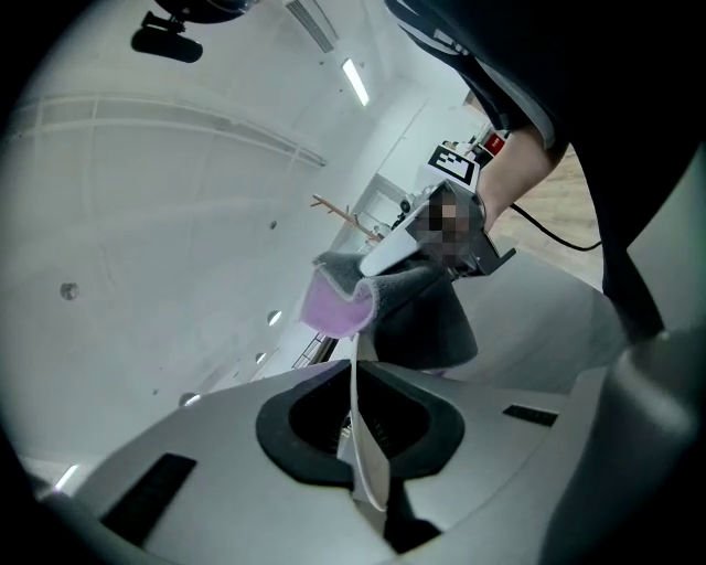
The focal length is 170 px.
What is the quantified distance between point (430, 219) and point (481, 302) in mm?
417

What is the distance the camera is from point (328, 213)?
424.7cm

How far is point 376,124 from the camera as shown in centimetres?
313.2

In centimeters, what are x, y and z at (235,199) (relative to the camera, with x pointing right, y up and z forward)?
(-212.0, 144.4, 248.1)

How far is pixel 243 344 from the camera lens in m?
5.359

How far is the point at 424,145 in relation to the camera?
3105 millimetres

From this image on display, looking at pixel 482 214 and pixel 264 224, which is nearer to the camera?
pixel 482 214

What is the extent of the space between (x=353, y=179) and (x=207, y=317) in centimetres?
519.5

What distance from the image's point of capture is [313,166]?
354.3 cm

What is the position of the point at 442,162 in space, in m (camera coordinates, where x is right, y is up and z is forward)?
(0.099, 0.128, 0.149)

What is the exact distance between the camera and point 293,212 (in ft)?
14.315

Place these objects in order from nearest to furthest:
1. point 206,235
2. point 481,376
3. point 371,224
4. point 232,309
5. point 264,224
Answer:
point 481,376
point 206,235
point 264,224
point 232,309
point 371,224

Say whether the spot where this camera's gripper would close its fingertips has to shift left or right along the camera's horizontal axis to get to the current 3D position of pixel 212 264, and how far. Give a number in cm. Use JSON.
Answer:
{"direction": "left", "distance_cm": 293.2}

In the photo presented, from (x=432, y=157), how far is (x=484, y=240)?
10.8cm

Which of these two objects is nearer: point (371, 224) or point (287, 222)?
point (287, 222)

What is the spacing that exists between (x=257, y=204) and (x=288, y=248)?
1.842 meters

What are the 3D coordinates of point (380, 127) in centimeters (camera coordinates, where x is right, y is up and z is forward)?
(64.5, 363.0, 315.2)

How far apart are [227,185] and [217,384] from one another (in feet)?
19.375

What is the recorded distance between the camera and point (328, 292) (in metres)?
0.169

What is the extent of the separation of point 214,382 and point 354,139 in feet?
27.203

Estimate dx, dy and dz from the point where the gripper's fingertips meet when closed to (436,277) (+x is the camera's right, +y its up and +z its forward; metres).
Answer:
(0.080, 0.055, 0.057)

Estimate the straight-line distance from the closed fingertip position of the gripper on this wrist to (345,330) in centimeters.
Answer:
5.1

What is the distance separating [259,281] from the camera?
194.90 inches

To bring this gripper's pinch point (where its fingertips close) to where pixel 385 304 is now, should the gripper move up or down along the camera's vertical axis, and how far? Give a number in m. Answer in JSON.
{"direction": "up", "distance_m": 0.033}

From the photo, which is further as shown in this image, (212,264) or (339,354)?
(339,354)

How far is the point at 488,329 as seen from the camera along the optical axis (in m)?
0.338

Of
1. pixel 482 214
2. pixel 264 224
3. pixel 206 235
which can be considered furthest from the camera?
pixel 264 224
